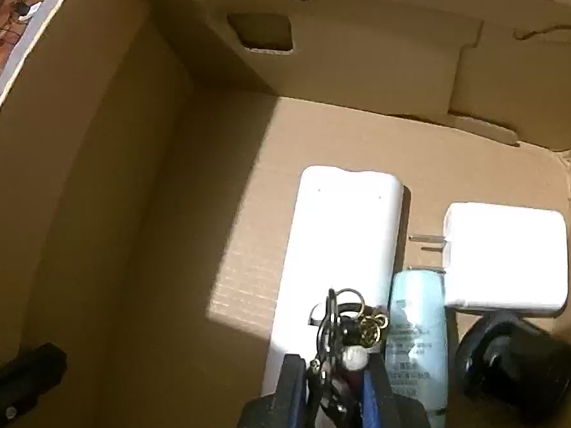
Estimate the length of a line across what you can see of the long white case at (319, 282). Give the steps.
True size ~ 4.5 cm
Edge pixels: (281, 276), (388, 295)
Apparent size = sqrt((388 - 281)**2 + (295 - 276)**2) = 109 px
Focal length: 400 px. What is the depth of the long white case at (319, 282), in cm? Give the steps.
Depth = focal length * true size / apparent size = 400 * 4.5 / 109 = 16.5 cm
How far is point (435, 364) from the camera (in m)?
0.145
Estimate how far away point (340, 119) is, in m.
0.191
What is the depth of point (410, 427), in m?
0.086
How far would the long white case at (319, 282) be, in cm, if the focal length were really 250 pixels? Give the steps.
Depth = focal length * true size / apparent size = 250 * 4.5 / 109 = 10.3 cm
